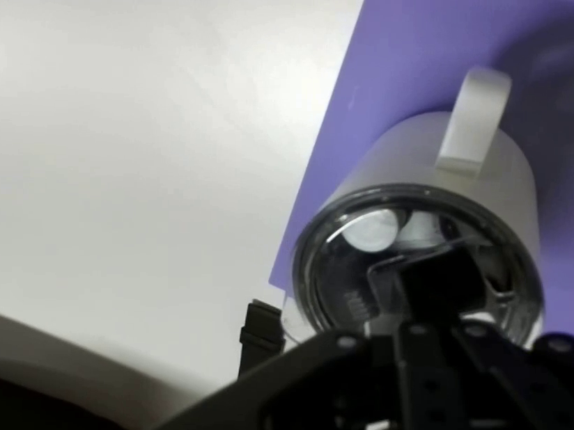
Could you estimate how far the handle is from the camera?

Approximately 158 millimeters

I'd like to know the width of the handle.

Approximately 15 millimeters

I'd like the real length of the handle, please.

Approximately 35 millimeters

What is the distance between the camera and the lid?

Approximately 176 millimeters

